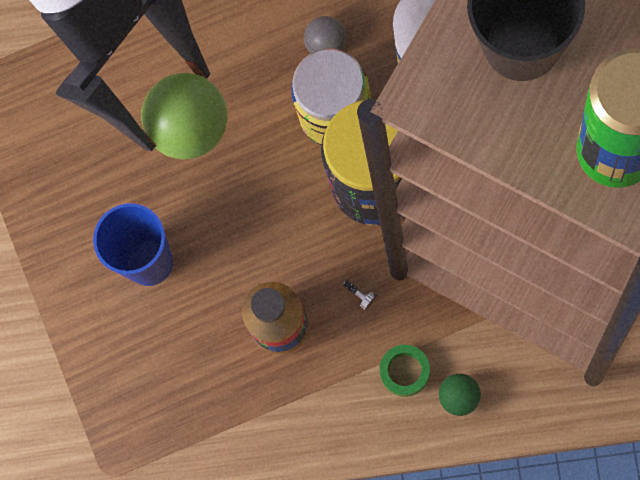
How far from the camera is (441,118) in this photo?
116.9cm

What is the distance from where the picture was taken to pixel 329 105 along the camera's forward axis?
1.632 metres

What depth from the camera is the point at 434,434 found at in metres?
1.662

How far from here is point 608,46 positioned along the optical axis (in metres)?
1.170

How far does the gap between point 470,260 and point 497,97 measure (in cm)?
39.7

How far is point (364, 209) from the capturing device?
1.639 m

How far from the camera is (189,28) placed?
1349 mm

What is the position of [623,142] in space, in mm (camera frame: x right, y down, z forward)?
(180, -58, 1041)

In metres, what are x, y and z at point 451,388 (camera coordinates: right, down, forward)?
(0.122, 0.138, 1.632)

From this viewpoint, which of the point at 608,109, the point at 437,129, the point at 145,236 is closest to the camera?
the point at 608,109

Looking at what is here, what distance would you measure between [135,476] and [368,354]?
0.825 ft

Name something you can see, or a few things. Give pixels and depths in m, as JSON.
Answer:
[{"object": "cup", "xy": [524, 33], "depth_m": 1.173}, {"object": "bolt", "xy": [361, 294], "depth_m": 1.681}]

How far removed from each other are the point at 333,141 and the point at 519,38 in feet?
1.403

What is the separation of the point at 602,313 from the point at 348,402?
355 millimetres

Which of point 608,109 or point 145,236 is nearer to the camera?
point 608,109

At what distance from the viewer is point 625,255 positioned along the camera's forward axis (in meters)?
1.272

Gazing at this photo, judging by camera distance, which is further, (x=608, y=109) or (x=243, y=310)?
(x=243, y=310)

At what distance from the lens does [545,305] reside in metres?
1.535
